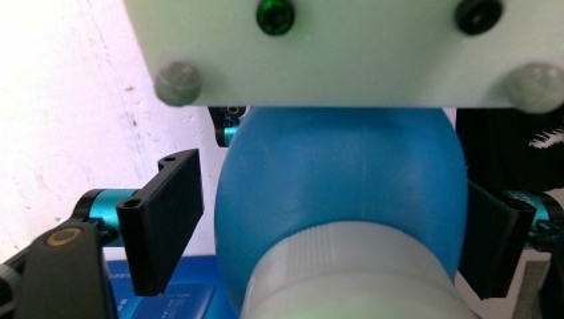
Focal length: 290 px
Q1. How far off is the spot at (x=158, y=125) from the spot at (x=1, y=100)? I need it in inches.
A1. 5.8 in

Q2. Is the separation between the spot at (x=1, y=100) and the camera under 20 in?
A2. Yes

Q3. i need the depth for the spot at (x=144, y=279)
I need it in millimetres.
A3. 81 mm

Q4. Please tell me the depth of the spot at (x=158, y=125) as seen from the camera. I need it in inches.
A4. 10.7 in

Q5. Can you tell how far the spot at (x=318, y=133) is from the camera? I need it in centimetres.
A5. 6.6 cm

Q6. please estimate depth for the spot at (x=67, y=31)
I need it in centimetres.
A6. 24.7 cm

